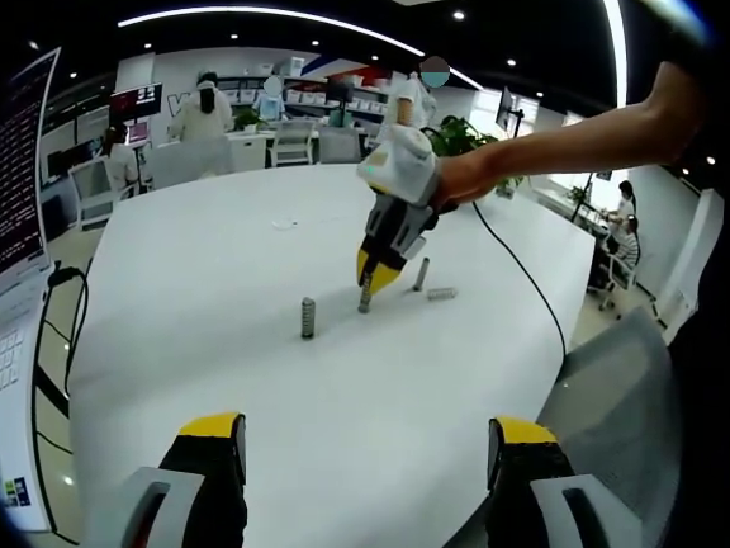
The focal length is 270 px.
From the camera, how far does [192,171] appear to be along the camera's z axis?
0.993 meters

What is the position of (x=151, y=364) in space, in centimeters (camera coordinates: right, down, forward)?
(-25.7, 10.0, 23.2)

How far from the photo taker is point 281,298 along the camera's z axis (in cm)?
37.1

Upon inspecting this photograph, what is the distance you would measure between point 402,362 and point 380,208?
7.57 inches

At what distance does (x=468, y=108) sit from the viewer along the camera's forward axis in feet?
16.368

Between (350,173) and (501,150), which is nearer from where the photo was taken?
(501,150)

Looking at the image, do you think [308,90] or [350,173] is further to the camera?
[308,90]

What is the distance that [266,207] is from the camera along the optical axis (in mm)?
661

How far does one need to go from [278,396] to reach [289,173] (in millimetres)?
955

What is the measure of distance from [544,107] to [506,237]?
18.540ft

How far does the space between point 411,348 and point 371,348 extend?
0.169 feet

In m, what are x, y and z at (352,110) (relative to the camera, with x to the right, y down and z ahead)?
(-0.280, -3.556, 5.073)

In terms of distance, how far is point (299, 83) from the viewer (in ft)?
15.142

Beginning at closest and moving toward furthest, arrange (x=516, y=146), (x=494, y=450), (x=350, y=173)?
(x=494, y=450)
(x=516, y=146)
(x=350, y=173)

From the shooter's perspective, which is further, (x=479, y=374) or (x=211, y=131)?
(x=211, y=131)

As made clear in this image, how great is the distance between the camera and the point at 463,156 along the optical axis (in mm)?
286

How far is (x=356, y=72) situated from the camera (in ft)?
16.312

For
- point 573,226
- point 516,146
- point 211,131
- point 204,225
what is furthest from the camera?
point 211,131

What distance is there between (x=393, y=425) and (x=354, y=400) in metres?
0.049

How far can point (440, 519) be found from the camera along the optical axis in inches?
5.99

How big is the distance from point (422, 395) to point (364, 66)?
684.1cm

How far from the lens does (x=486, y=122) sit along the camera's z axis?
4800 millimetres

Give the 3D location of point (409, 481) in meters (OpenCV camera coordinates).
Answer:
(0.040, 0.184, 0.185)
